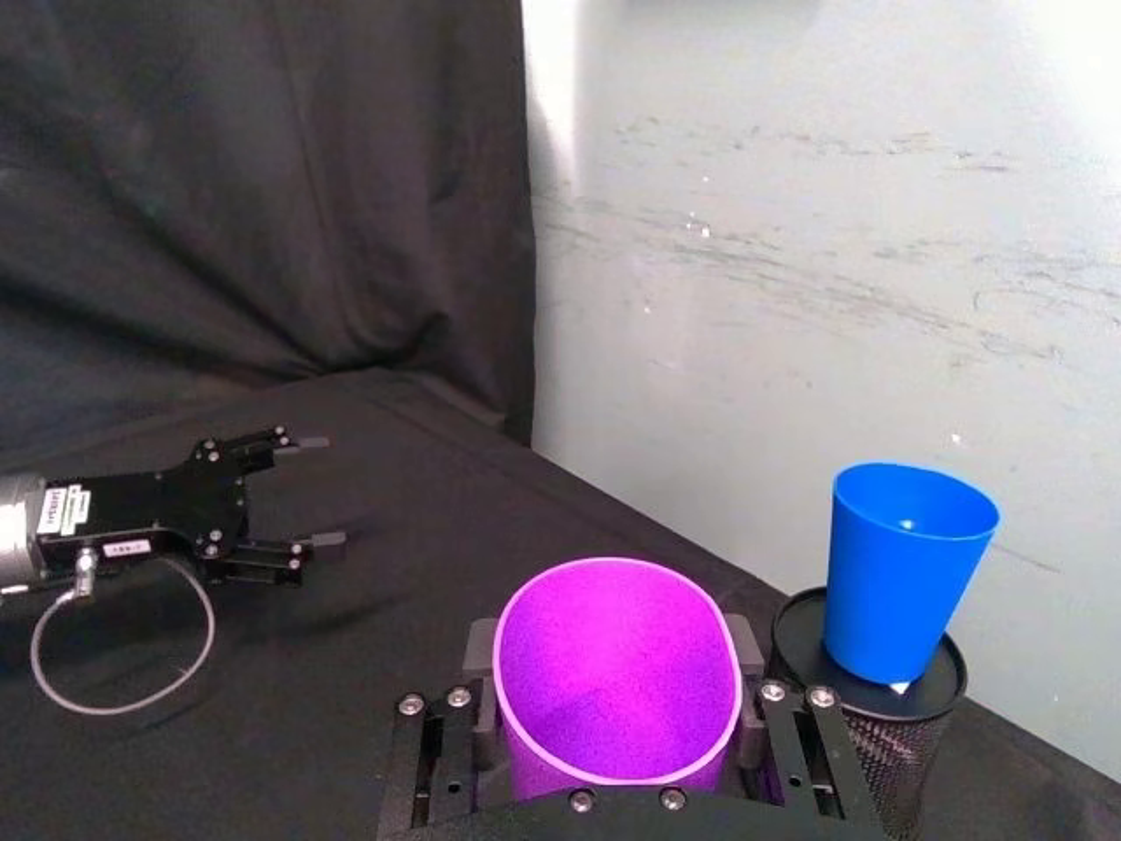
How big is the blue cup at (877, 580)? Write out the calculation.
True size ~ 9.6 cm
Edge pixels: (837, 661), (932, 471)
Size in pixels = sqrt((932 - 837)**2 + (661 - 471)**2) = 212 px
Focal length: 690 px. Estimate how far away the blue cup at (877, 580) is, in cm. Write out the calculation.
Distance = focal length * true size / size in pixels = 690 * 9.6 / 212 = 31.2 cm
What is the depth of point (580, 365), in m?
1.050
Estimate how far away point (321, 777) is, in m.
0.360
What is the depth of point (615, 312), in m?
0.959
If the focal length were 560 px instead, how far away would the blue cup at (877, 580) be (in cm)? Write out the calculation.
Distance = focal length * true size / size in pixels = 560 * 9.6 / 212 = 25.4 cm
